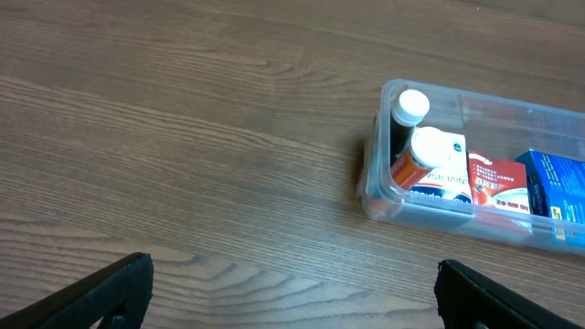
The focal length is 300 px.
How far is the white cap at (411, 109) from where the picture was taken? 27.3 cm
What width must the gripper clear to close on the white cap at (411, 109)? 2.7 cm
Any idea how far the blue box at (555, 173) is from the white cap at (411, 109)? 22.8 cm
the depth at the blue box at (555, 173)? 35.2 cm
